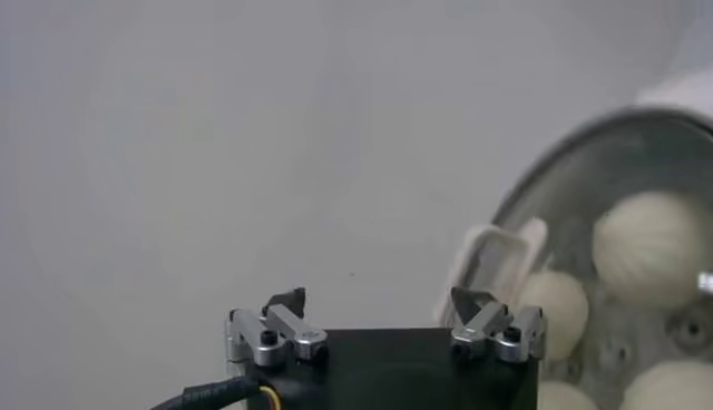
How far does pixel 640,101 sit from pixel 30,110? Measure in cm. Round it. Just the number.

91

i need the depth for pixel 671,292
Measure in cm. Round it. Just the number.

22

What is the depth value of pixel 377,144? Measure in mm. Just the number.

550

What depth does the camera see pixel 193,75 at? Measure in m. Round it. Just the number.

0.54

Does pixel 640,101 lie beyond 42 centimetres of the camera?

yes

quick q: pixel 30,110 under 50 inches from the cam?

yes

